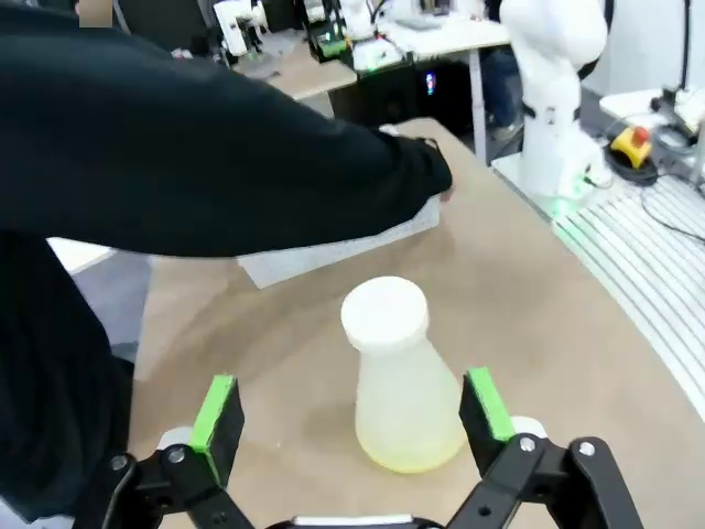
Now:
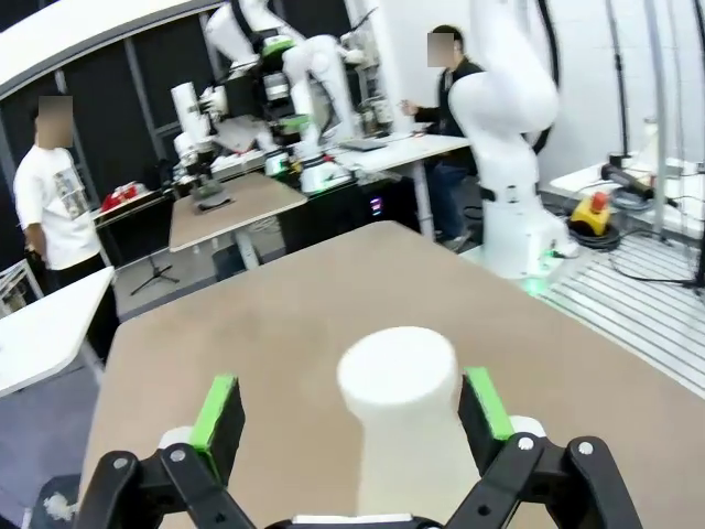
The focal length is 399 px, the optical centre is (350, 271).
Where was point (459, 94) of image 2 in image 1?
[510, 9]
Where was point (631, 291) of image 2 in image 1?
[654, 236]
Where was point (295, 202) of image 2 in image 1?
[345, 79]
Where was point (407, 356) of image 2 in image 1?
[392, 308]
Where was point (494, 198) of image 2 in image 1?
[534, 116]
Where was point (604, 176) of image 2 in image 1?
[654, 108]
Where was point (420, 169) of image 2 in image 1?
[475, 56]
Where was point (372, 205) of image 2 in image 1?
[427, 82]
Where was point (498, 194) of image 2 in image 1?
[538, 113]
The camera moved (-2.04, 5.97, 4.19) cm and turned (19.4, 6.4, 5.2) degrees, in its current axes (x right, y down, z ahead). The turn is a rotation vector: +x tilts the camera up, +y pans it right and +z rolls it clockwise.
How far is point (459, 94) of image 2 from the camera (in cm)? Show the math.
Same point in image 1: (510, 9)
Lens distortion: too large to triangulate
Estimated depth ≈ 66.2 cm
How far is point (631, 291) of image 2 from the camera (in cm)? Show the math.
Same point in image 1: (654, 236)
Lens distortion: too large to triangulate
Estimated depth ≈ 61.1 cm
